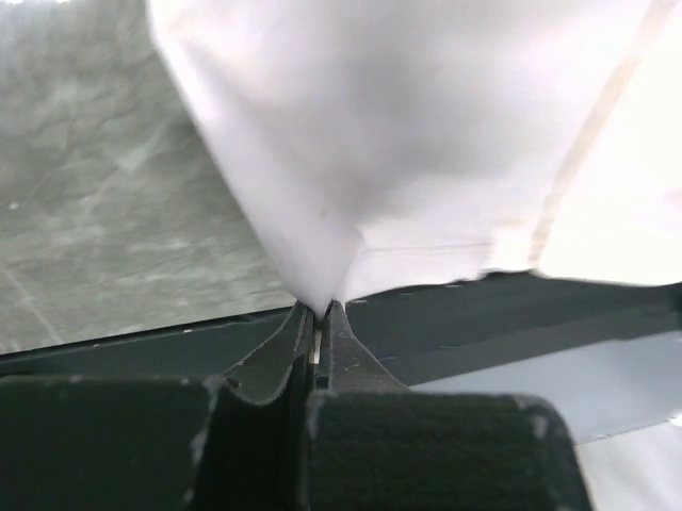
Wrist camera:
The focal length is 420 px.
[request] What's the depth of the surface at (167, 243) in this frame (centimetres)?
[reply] 15.7 cm.
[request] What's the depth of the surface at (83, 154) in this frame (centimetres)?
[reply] 12.4 cm.
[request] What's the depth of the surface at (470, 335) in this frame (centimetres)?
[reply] 26.9 cm.
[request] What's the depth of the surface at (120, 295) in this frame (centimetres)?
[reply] 17.3 cm.
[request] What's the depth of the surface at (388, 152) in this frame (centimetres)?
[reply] 14.5 cm.
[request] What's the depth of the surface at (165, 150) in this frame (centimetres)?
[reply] 12.8 cm.
